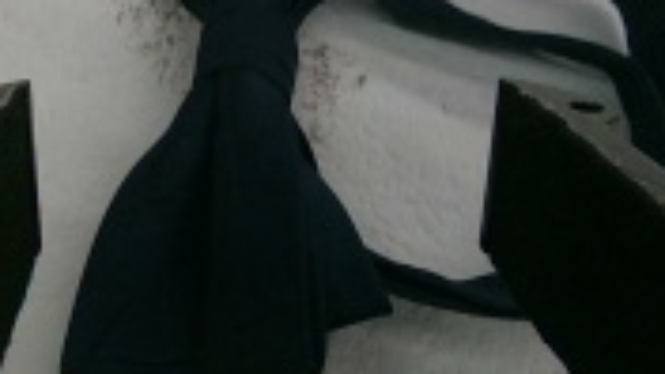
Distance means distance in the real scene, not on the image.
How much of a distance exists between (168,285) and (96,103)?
5.2 centimetres

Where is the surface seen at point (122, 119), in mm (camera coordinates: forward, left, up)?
(158, 41, 13)

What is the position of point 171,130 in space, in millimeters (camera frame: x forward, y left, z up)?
(132, 26, 9)

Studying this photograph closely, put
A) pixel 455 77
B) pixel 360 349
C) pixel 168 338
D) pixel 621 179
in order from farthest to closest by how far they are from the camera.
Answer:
1. pixel 455 77
2. pixel 360 349
3. pixel 168 338
4. pixel 621 179

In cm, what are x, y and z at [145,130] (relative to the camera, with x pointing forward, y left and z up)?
(15.8, 3.7, 1.1)

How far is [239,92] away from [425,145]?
0.162 ft

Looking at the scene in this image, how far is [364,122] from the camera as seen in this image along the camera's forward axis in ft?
0.537

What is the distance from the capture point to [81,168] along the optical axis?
15.4cm

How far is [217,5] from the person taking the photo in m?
0.157

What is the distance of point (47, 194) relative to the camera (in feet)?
0.495

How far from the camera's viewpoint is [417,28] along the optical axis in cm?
17.2

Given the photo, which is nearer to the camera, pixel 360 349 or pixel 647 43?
pixel 360 349

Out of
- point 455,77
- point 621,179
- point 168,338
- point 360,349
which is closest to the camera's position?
point 621,179

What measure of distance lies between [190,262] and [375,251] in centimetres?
4.3

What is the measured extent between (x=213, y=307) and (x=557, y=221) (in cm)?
4.7

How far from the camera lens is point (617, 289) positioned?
0.085 metres

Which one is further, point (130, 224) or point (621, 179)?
point (130, 224)

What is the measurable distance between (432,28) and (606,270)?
95 millimetres

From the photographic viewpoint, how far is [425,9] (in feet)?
0.559

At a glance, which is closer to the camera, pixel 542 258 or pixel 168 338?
pixel 542 258

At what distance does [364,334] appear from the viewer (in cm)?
15.0

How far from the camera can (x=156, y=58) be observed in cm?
16.3
